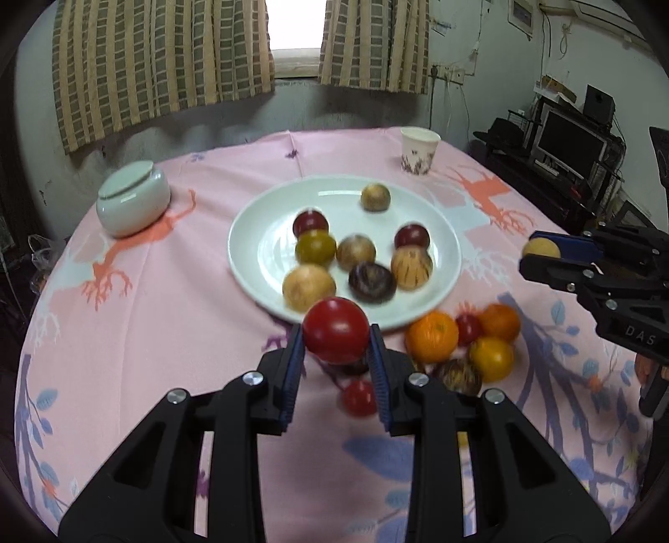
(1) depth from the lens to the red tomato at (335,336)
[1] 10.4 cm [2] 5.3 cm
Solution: 1
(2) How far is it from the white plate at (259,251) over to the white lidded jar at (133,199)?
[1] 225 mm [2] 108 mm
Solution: 1
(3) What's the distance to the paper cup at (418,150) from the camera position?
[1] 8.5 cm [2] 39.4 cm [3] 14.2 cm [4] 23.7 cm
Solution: 2
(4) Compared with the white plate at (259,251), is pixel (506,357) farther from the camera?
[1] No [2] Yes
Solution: 1
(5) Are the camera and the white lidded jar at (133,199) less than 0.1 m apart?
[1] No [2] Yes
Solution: 1
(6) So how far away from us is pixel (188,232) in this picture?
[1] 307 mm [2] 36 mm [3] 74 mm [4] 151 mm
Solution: 1
